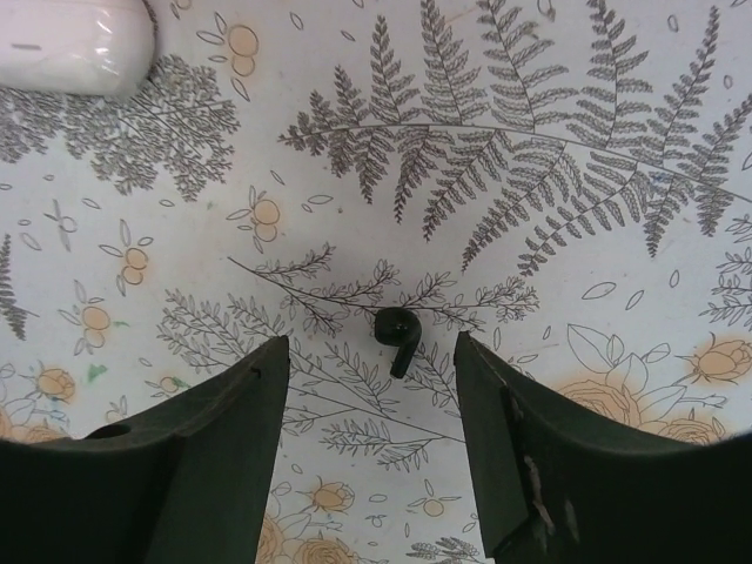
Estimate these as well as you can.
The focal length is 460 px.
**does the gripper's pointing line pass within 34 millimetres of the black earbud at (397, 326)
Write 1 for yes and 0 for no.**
1

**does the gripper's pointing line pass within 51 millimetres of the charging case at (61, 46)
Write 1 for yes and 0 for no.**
0

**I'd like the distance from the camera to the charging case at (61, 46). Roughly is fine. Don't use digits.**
One hundred forty-three millimetres.

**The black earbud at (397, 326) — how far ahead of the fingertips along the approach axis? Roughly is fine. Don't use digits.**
Twenty millimetres.

